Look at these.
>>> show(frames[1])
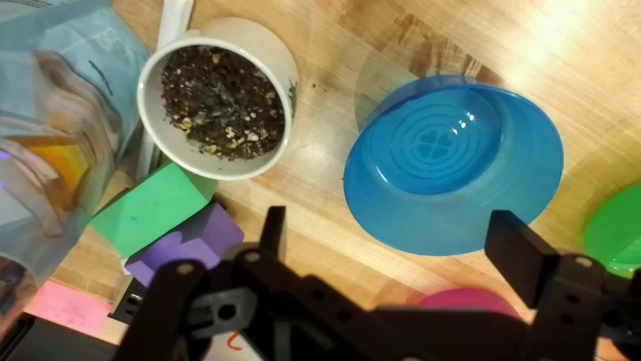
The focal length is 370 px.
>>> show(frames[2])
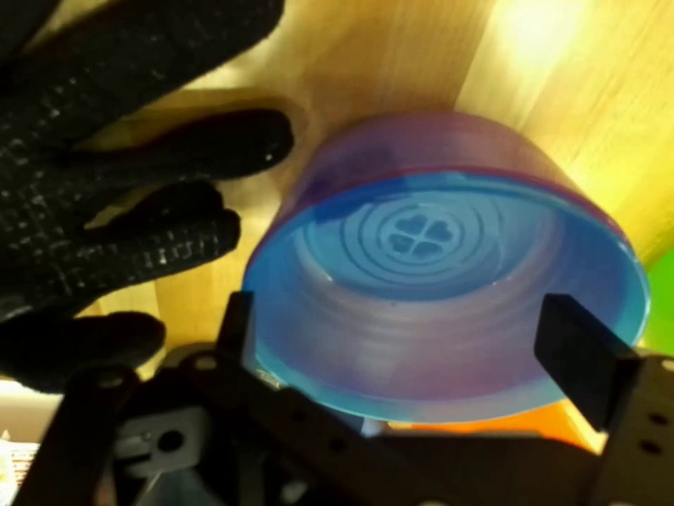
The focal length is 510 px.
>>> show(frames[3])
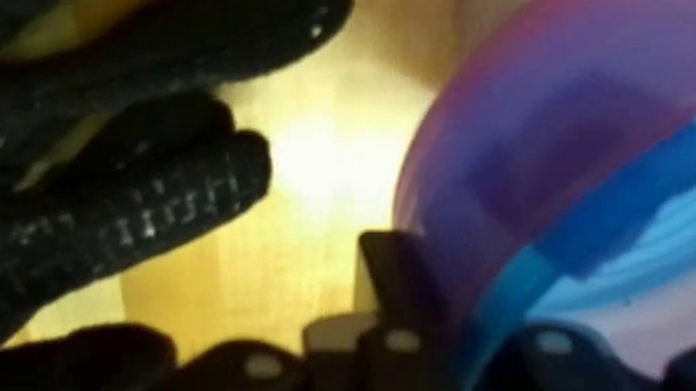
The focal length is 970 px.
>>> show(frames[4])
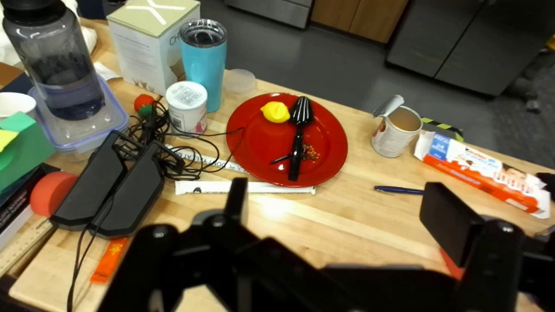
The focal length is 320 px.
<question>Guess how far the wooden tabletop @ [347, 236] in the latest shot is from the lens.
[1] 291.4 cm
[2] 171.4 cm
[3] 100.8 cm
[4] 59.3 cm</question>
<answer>4</answer>
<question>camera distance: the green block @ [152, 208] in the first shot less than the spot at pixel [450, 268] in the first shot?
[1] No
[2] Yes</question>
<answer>2</answer>
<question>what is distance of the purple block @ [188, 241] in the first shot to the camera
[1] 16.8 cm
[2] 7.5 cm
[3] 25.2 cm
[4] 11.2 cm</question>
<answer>3</answer>
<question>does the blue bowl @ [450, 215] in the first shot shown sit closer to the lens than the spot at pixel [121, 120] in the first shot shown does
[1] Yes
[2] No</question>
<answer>2</answer>
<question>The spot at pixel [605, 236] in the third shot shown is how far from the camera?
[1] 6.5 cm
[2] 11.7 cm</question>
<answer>2</answer>
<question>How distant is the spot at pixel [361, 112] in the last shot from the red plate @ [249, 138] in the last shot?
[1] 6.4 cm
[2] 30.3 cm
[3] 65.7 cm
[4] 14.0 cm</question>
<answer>2</answer>
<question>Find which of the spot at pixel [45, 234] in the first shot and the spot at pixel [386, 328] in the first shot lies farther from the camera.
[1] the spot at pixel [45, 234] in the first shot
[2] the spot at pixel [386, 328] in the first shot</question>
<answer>1</answer>
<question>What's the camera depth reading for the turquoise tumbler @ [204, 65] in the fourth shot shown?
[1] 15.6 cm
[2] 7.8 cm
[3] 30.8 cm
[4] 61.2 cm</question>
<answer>4</answer>
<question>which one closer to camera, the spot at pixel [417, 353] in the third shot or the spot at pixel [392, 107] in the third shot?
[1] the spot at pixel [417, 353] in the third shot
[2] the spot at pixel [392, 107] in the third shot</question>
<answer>1</answer>
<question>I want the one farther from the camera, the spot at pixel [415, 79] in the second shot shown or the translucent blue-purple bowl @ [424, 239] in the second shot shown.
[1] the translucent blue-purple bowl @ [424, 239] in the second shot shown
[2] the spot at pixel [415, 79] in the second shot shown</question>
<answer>1</answer>
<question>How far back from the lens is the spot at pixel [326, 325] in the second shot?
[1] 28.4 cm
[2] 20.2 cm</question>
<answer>2</answer>
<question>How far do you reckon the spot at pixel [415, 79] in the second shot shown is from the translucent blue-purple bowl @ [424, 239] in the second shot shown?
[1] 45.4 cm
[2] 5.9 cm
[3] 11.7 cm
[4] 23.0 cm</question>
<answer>2</answer>
